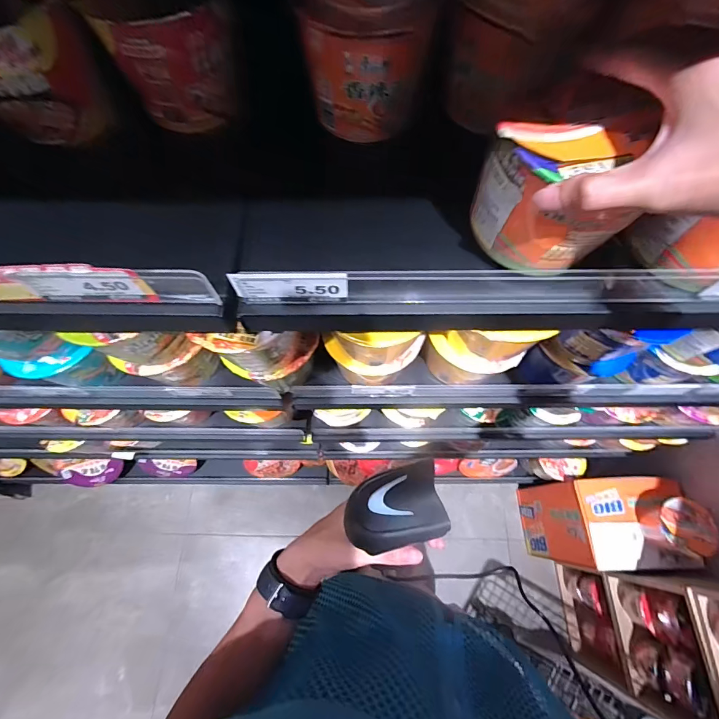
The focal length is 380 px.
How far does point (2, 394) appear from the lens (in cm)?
57.1

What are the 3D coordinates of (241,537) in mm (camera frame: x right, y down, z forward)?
(-418, 628, 1328)

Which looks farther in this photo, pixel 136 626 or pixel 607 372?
pixel 136 626

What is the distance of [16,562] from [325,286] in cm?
172.2

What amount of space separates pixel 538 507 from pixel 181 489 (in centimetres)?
126.1

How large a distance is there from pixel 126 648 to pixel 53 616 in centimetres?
30.4

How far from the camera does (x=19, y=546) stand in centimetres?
131.4

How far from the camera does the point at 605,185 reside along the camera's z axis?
0.651 feet

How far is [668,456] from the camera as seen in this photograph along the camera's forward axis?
1.034 meters

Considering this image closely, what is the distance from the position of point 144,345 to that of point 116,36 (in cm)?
26.9

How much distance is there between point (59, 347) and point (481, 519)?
1393 mm

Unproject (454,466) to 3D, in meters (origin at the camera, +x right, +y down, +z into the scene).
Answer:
(0.324, 0.366, 1.283)

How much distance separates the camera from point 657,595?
93.1 centimetres

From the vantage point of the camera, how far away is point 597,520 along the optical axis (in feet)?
3.355

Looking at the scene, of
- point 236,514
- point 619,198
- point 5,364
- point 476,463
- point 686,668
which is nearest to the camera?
point 619,198

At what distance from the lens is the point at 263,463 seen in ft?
4.109

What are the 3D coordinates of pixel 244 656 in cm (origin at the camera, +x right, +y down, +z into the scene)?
(-11.2, 29.1, 36.9)

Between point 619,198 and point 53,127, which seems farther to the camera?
point 53,127

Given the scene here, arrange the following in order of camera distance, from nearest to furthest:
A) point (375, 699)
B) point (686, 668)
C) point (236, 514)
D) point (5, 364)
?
1. point (375, 699)
2. point (5, 364)
3. point (686, 668)
4. point (236, 514)

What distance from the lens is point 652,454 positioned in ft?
3.461

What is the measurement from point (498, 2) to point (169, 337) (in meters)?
0.442

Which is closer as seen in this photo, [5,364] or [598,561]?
[5,364]

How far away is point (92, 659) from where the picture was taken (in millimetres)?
1229
